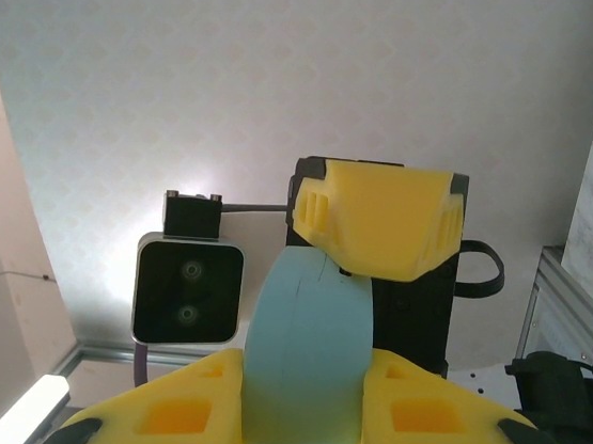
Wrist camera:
How far away from the viewer does the point at (420, 294) sit? Tell me briefly.
Close to 16.2 centimeters.
I wonder if the point at (562, 154) is further away from the camera than the point at (401, 304). (yes/no)
yes
In this picture, how far from the camera is the point at (325, 441)? Tell me briefly.
8.0 centimeters from the camera.
Which one is more in the foreground, the point at (430, 423) or the point at (544, 178)? Tell me briefly.
The point at (430, 423) is closest.
Work out how far the point at (219, 272) is from the camera's viewpoint. Tell me briefly.
About 16.8 centimeters from the camera.
how far apart the point at (562, 154) and the point at (325, 441)
Tell me briefly.
~72.4 centimeters
